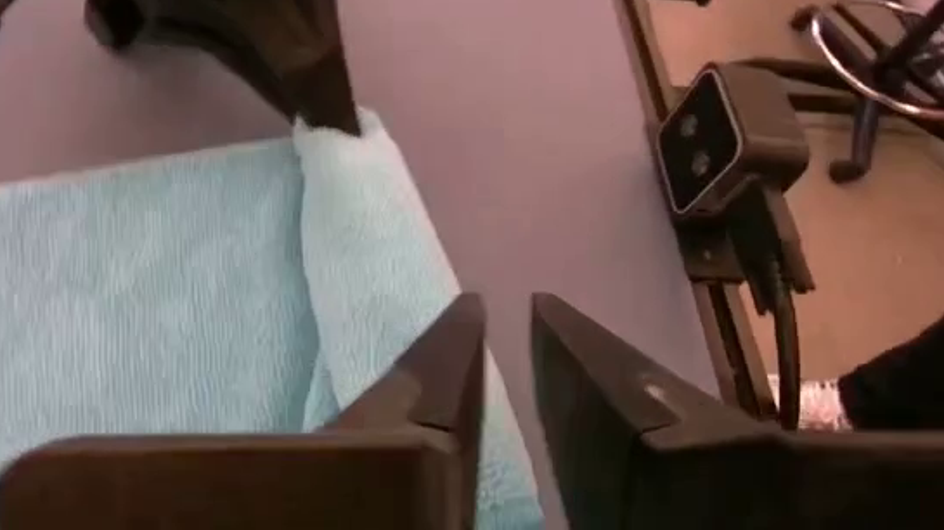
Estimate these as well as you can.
To line the gripper up with the towel at (x=193, y=293), it needs to move ten centimetres to the left.
The approach depth from the fingertips to the towel at (x=193, y=293) is about eight centimetres.
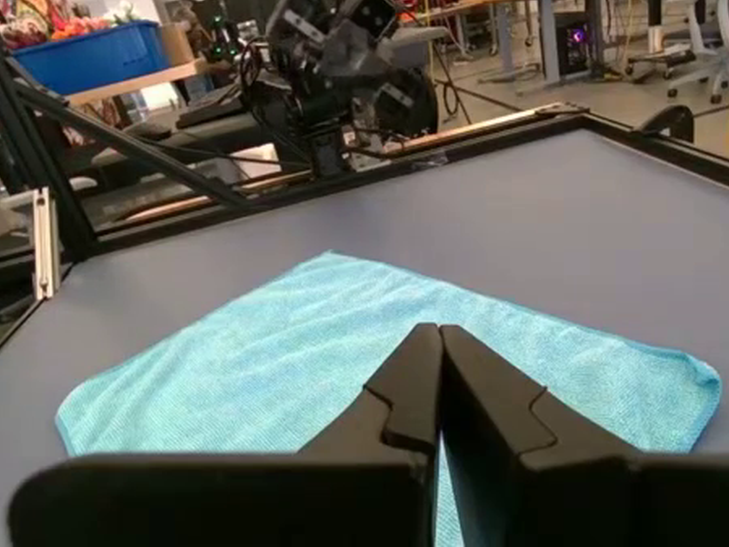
To line the gripper up with the cloth at (x=247, y=382), it needs to move twelve centimetres to the left.
The approach depth from the fingertips to the cloth at (x=247, y=382) is about twenty-four centimetres.
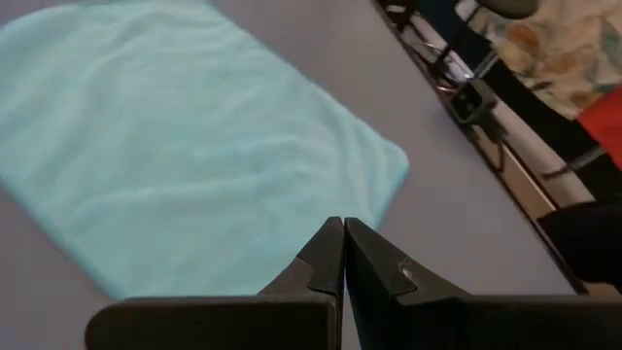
To line the gripper up with the cloth at (x=185, y=156), it needs to move twelve centimetres to the left.
The approach depth from the fingertips to the cloth at (x=185, y=156) is about sixteen centimetres.
